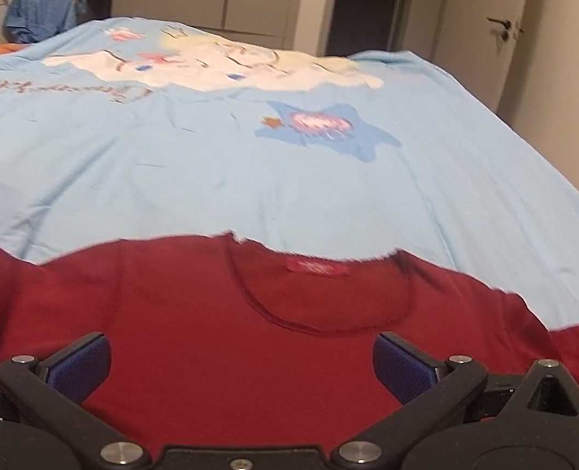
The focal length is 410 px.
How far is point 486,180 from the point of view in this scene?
26.13 inches

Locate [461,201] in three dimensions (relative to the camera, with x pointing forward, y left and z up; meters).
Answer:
(0.586, -0.266, 0.051)

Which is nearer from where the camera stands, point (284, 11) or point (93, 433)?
point (93, 433)

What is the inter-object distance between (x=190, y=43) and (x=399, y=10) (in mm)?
3295

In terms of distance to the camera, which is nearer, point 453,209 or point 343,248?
point 343,248

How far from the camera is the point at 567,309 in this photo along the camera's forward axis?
419 millimetres

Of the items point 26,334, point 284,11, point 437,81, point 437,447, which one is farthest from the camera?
point 284,11

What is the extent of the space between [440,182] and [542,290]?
250 millimetres

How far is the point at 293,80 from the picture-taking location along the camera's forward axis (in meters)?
1.052

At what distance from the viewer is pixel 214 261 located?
364 mm

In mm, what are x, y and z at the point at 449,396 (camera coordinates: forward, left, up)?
(80, -36, -35)

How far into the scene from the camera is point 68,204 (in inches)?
16.20

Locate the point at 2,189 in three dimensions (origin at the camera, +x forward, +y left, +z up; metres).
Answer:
(0.402, 0.343, 0.056)

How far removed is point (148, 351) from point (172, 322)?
0.035 metres

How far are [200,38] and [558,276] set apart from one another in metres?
1.395

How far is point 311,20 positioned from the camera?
2.538 meters

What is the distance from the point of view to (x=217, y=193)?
1.620 feet

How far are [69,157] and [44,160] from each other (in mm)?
36

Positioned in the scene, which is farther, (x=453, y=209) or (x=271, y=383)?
(x=453, y=209)

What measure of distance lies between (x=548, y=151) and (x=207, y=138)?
6.795 ft

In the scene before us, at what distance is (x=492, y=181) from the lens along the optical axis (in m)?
0.662

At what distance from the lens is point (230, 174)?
54.1 centimetres

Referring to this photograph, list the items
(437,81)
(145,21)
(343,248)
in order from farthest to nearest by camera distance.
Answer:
(145,21) → (437,81) → (343,248)
